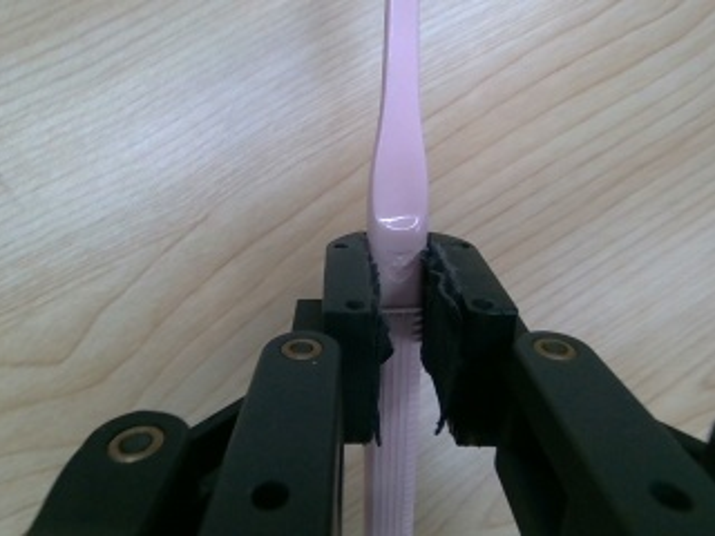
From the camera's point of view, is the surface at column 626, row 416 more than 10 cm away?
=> no
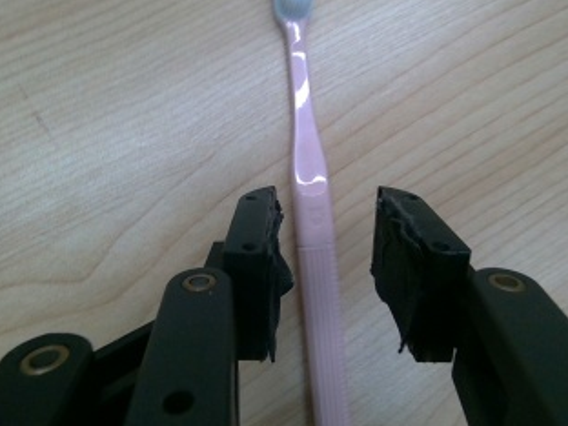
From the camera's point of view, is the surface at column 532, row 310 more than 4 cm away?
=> yes
